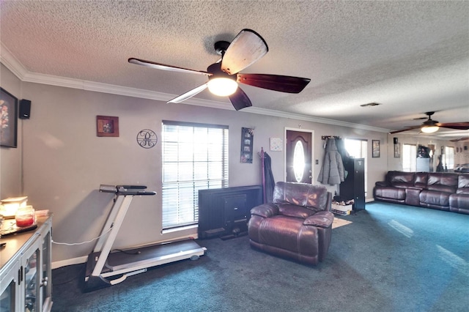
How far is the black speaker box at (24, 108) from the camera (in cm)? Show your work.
Opposite edges: (25, 99), (24, 119)
Real size ≈ 22.9 cm
Size in pixels = √((25 − 24)² + (119 − 99)²) = 20 px
Focal length ≈ 210 px
Distance from the camera = focal length × real size ÷ size in pixels = 210 × 22.9 ÷ 20 = 240.4 cm
